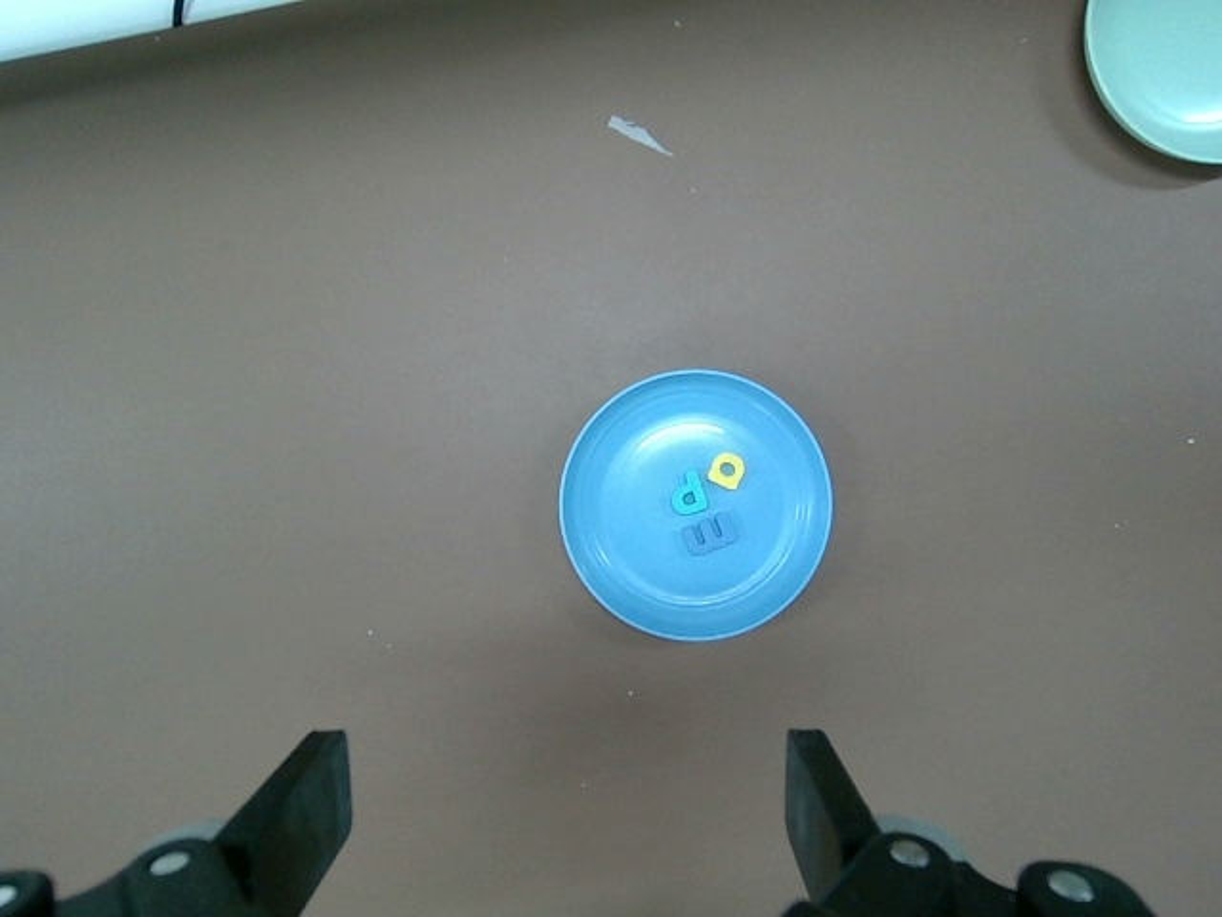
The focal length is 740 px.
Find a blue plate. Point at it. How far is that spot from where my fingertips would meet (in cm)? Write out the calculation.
Where the fingertips would meet: pixel (570, 746), depth ≈ 16.4 cm
Blue plate: pixel (697, 482), depth ≈ 54.9 cm
Ahead = object depth - fingertip depth = 54.9 - 16.4 = 38.5 cm
Right of the fingertips ≈ 7.0 cm
Down from the fingertips ≈ -5.1 cm
Straight-line distance = √(ahead² + right² + down²) = √(38.5² + 7.0² + (-5.1)²) = 39.5 cm
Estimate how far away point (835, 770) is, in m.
0.130
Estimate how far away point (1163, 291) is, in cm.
54.9
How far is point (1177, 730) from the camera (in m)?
0.559
